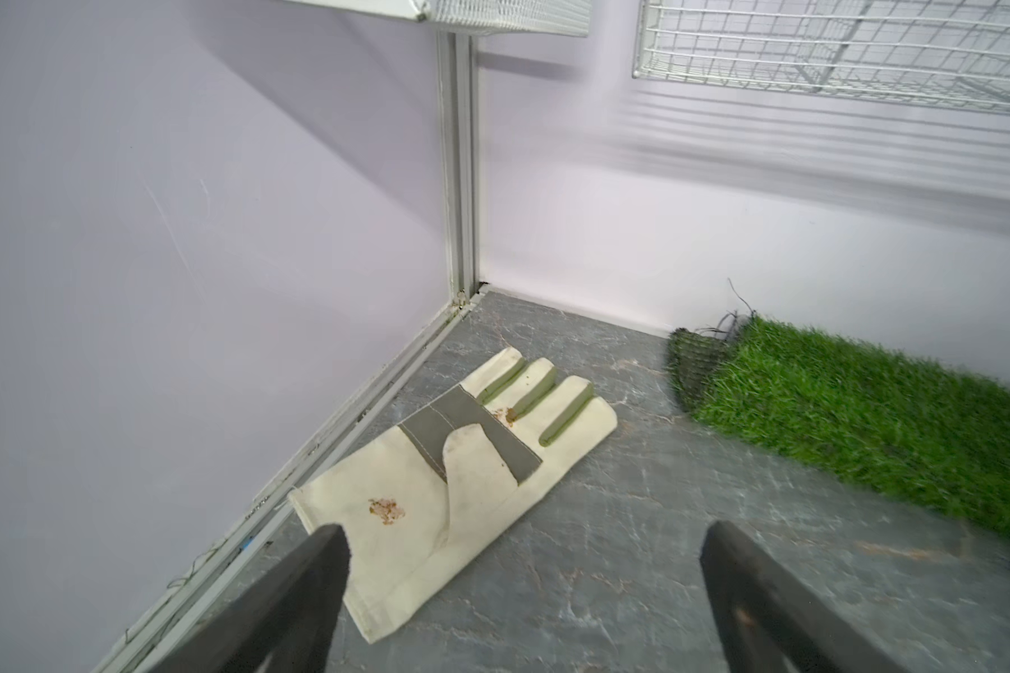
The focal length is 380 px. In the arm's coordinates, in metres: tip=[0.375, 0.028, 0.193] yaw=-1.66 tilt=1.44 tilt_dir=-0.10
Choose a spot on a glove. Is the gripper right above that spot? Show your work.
Glove: pixel (468, 465)
Going straight down, the gripper lands: below the image
Error right in the image ≈ -0.027 m
Error up in the image ≈ 0.147 m
Image right, in the arm's axes = (cos(yaw), sin(yaw)) = (cos(-1.66), sin(-1.66)) = (-0.089, -0.996)
Image up, in the arm's axes = (-sin(yaw), cos(yaw)) = (0.996, -0.089)
Move = error right * image right + error up * image up = -0.027 * (-0.089, -0.996) + 0.147 * (0.996, -0.089) = (0.149, 0.014) m
New position = tip + move = (0.375, 0.028) + (0.149, 0.014) = (0.524, 0.042) m
Length of the move = sqrt(0.149^2 + 0.014^2) = 0.150 m
Lined up (within 0.02 m)? 0.150 >= 0.02, so no
